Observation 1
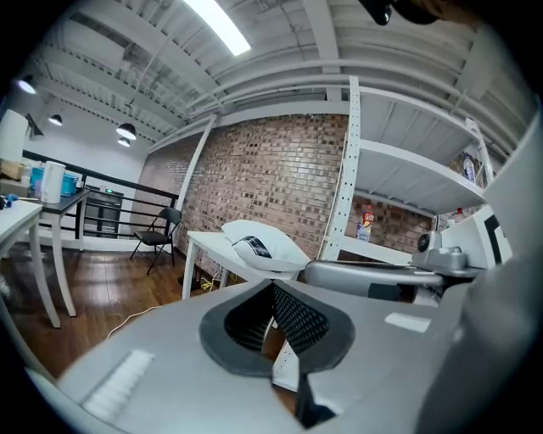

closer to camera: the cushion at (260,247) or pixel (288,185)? cushion at (260,247)
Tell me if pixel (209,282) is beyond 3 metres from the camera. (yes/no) No
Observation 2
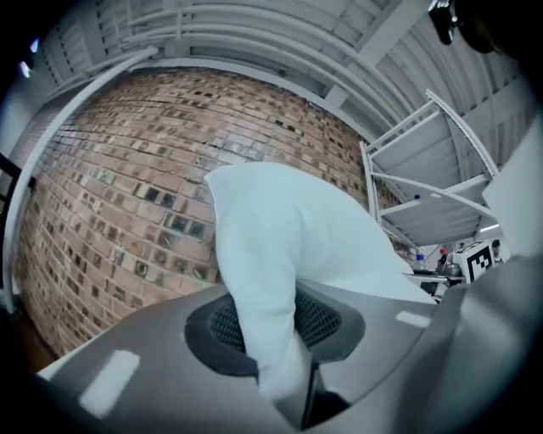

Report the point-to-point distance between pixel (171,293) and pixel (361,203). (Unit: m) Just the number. 0.97
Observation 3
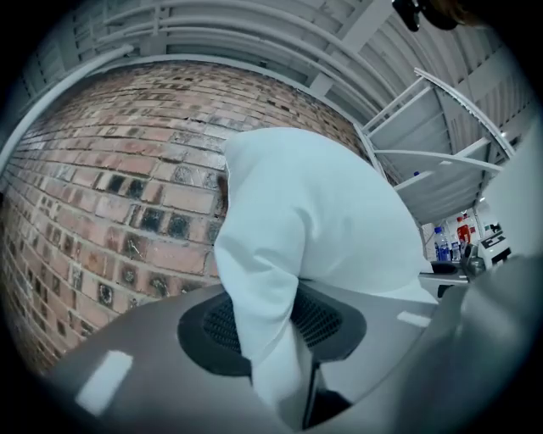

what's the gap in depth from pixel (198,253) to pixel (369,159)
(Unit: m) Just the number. 0.52
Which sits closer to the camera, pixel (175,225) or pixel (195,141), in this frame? pixel (175,225)
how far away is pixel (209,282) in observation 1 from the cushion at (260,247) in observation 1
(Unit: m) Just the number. 1.34
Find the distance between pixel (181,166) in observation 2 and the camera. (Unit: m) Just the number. 0.41
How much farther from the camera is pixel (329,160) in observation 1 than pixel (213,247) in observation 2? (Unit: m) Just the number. 0.74
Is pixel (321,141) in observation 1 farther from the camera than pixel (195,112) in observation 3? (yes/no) Yes
